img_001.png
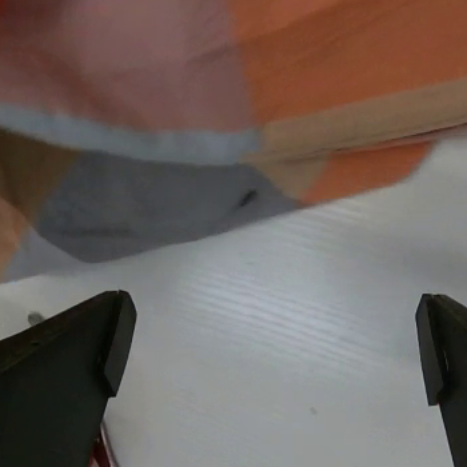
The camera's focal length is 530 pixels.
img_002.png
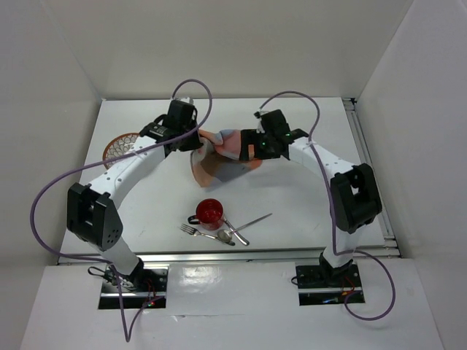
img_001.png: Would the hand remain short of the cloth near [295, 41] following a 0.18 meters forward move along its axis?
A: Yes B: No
B
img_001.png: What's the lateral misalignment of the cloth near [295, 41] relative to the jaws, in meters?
right 0.006 meters
